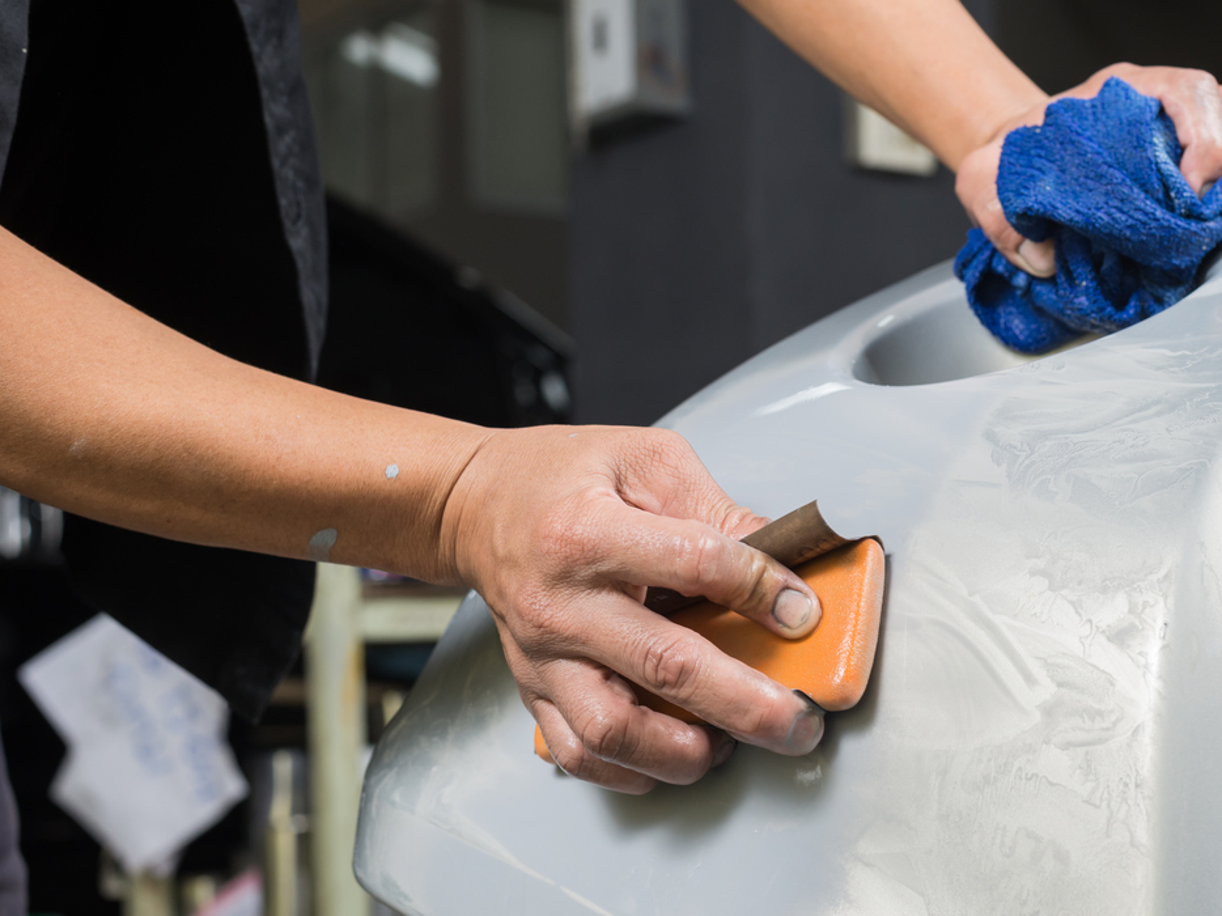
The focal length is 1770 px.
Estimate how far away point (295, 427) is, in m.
0.58
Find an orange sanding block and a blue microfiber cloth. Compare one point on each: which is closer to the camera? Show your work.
Orange sanding block: pixel (820, 648), depth ≈ 54.9 cm
Blue microfiber cloth: pixel (1108, 217), depth ≈ 64.4 cm
Depths: 54.9 < 64.4
Answer: orange sanding block
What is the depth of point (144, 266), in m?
0.85
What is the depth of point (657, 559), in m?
0.54
